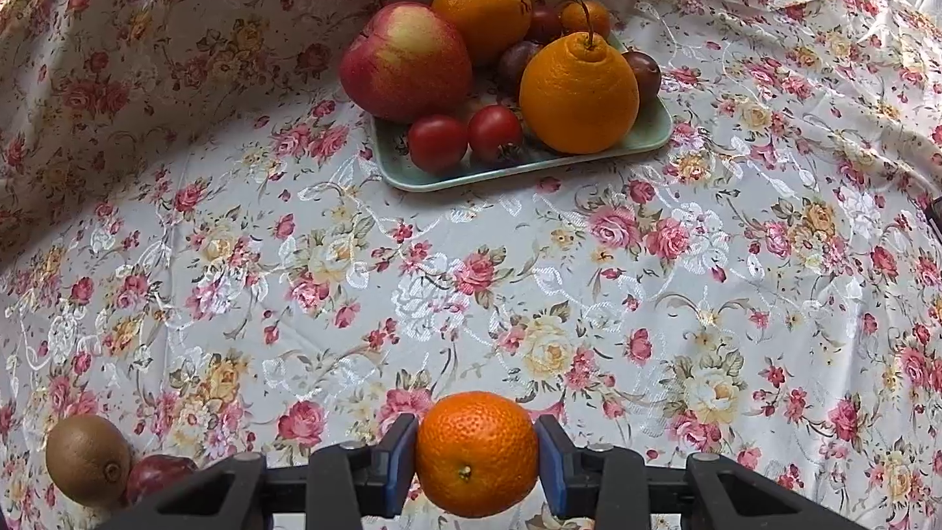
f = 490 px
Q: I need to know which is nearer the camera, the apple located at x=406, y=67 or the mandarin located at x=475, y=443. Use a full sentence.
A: Comparing how far the apple located at x=406, y=67 and the mandarin located at x=475, y=443 are from the camera, the nearer is the mandarin.
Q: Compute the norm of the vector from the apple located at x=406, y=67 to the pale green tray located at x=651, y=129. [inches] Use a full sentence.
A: Measured in 3D, the distance from the apple located at x=406, y=67 to the pale green tray located at x=651, y=129 is 6.0 in.
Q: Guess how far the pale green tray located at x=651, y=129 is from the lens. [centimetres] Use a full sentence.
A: In this image, the depth of the pale green tray located at x=651, y=129 is roughly 27.4 cm.
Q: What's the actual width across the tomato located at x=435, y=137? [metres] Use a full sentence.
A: The width across the tomato located at x=435, y=137 works out to 0.032 m.
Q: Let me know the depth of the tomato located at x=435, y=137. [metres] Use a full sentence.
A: In this image, the depth of the tomato located at x=435, y=137 is roughly 0.249 m.
